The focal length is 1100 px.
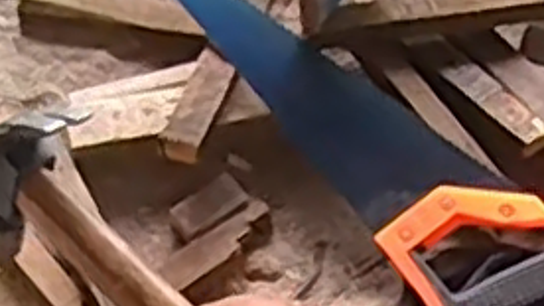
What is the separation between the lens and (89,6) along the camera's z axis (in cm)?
94.5

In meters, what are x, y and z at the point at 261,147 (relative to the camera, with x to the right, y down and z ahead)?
(-0.009, -0.005, 0.907)

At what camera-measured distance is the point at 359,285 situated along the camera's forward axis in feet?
2.78

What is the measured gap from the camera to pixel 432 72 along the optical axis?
0.89 m

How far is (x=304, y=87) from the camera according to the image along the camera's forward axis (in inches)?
33.90

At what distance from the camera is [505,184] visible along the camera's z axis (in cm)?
83.1

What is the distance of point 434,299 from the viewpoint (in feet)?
2.62

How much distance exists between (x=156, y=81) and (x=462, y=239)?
28.1 centimetres

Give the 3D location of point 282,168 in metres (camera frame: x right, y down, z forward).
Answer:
(0.009, 0.013, 0.902)

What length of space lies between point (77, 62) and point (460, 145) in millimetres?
330

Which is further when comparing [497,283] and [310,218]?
[310,218]

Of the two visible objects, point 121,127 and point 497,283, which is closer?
point 497,283

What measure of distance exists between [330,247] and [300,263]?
2.6cm

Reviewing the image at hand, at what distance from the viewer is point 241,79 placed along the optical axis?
0.88 meters

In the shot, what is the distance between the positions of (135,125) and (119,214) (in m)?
0.07

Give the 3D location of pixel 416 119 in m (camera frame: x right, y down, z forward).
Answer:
(0.114, -0.027, 0.871)

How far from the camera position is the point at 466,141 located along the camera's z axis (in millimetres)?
857

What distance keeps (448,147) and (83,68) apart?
12.42 inches

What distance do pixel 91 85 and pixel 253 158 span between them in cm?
15.5

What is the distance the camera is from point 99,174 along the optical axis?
2.845 ft
